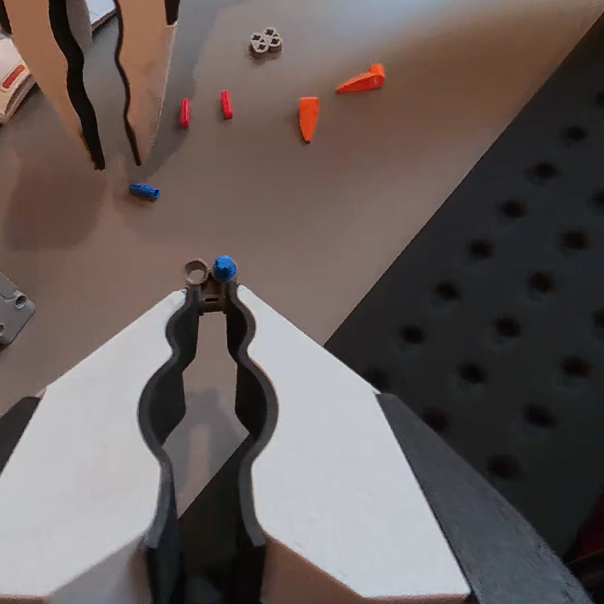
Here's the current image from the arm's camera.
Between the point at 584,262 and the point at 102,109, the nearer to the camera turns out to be the point at 584,262.
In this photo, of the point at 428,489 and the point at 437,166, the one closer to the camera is the point at 428,489.
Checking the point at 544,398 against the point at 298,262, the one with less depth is the point at 544,398.
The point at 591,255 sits 21 cm from the camera.
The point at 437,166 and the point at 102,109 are 18 cm apart.
